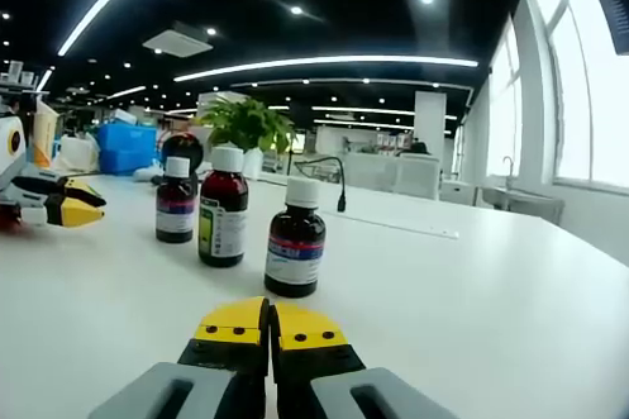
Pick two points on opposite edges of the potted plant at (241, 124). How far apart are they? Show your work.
True size ≈ 27.6 cm
Edges: (217, 101), (269, 150)
Apparent size = √((269 − 217)² + (150 − 101)²) = 71 px
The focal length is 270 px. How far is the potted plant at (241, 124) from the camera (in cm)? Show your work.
Distance = focal length × true size ÷ apparent size = 270 × 27.6 ÷ 71 = 105.0 cm
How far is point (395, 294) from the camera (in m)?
0.219
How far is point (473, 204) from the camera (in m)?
2.146
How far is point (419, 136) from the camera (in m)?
4.804
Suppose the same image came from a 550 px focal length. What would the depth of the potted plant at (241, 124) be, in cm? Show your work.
Distance = focal length × true size ÷ apparent size = 550 × 27.6 ÷ 71 = 213.8 cm
